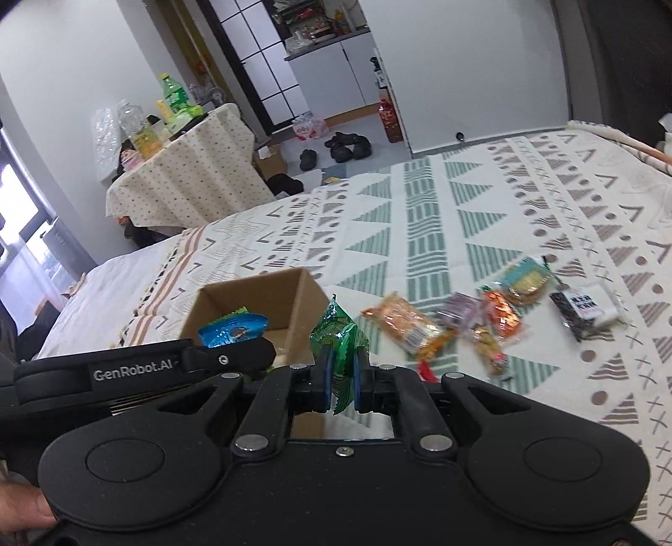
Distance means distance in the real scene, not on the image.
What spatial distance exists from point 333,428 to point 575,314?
25.5 centimetres

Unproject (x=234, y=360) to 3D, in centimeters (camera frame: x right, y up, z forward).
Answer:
(-5.4, -4.1, 14.3)

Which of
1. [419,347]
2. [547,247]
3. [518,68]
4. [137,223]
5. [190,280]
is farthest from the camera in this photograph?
[518,68]

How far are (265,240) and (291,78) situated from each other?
283.4cm

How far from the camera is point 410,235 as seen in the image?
0.45 meters

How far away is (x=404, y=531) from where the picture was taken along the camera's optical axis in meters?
0.03

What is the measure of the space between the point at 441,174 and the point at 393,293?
298 mm

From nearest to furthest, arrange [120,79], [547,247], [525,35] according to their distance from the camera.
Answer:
1. [547,247]
2. [525,35]
3. [120,79]

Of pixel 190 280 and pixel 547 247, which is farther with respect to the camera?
pixel 190 280

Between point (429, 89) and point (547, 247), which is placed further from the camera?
point (429, 89)

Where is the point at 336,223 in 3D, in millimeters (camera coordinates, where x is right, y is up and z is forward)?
(-14, 93, 552)

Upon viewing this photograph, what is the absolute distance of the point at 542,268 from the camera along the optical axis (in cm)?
29.4

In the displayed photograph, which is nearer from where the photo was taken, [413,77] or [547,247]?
[547,247]

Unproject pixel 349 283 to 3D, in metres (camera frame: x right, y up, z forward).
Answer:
(0.006, -0.010, 0.420)

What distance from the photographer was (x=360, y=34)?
6.374 feet

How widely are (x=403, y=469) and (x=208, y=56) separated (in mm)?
3631

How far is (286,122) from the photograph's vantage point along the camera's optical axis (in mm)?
3072

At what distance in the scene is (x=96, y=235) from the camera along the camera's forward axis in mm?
1322

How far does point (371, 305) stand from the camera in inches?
14.80

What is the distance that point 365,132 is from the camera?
212.3cm

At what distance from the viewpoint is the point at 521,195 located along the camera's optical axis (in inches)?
16.00

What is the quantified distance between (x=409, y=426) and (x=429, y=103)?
1610mm

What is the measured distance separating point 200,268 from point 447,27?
1413 mm
